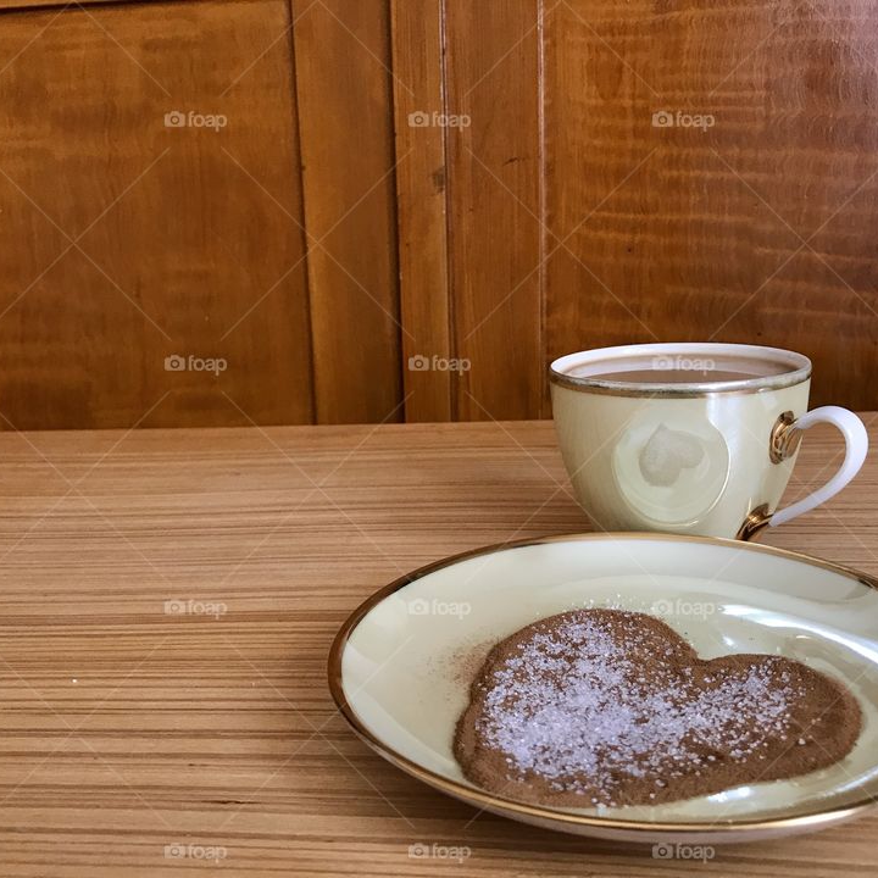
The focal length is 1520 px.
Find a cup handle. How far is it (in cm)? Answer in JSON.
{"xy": [790, 445], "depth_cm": 46.2}
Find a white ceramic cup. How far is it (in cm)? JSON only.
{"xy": [692, 435], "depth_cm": 45.1}
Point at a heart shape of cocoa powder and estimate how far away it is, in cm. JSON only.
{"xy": [640, 716], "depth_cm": 36.4}
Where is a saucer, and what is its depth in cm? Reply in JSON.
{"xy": [709, 611], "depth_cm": 41.8}
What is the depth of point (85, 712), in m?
0.392
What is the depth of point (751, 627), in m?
0.410
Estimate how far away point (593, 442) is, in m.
0.467
